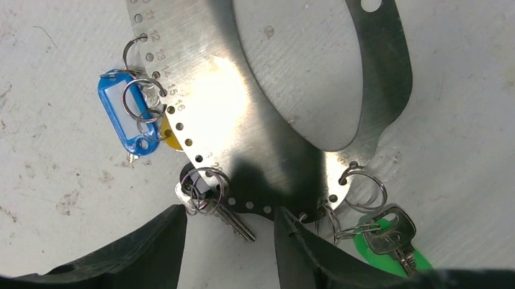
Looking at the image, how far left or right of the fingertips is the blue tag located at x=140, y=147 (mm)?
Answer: left 51 mm
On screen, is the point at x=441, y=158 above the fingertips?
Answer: yes
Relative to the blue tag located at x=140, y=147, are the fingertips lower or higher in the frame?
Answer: lower
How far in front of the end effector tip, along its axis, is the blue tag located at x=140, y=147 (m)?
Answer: 0.041 m
